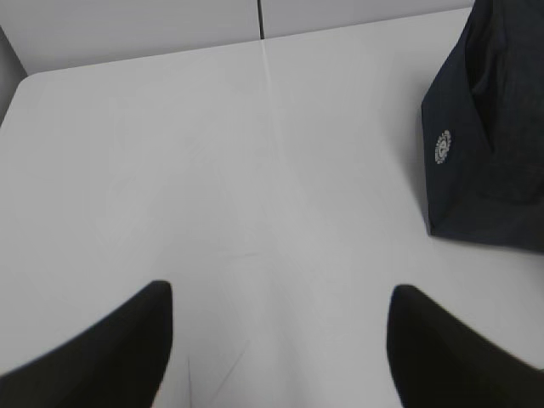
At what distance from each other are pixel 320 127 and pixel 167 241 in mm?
230

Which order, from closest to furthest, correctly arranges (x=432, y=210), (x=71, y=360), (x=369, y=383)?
(x=71, y=360) → (x=369, y=383) → (x=432, y=210)

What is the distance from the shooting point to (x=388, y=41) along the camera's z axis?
63.4 centimetres

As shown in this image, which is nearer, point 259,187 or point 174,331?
point 174,331

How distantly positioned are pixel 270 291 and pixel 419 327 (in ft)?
0.92

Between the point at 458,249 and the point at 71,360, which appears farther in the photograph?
the point at 458,249

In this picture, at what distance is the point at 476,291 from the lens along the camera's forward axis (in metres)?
0.36

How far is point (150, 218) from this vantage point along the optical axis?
43.6 centimetres

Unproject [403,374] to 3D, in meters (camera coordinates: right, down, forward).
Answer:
(0.033, 0.047, 0.107)

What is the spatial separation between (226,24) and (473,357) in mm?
654

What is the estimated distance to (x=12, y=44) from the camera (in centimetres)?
61.8

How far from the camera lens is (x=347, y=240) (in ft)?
1.31

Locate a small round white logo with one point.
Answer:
[441, 148]

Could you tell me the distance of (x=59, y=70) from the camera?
2.106 ft

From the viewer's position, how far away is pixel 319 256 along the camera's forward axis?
39.1 cm

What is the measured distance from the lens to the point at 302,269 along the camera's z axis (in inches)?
15.05

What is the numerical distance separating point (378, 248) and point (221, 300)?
0.499 ft

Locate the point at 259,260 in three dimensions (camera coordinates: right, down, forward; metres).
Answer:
(-0.012, 0.066, 0.392)
